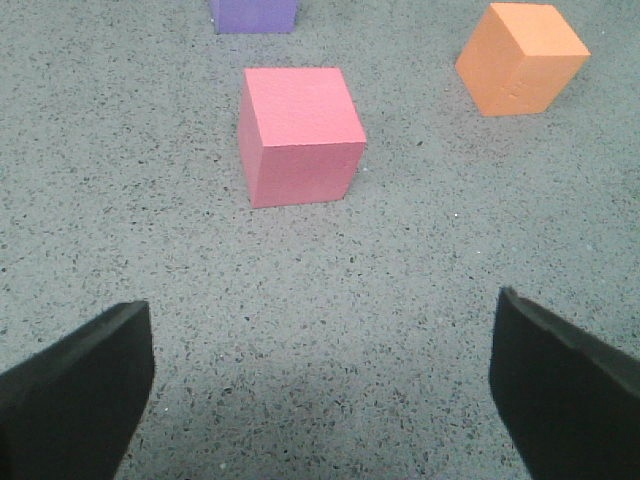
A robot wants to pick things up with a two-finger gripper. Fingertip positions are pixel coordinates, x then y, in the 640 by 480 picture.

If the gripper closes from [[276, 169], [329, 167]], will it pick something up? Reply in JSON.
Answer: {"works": false, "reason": "too_narrow"}

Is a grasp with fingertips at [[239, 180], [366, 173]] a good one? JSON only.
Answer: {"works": true}

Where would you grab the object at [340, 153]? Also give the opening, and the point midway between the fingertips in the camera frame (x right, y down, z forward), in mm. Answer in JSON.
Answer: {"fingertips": [[237, 170], [364, 166]], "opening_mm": 78, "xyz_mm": [-10, -29, 291]}

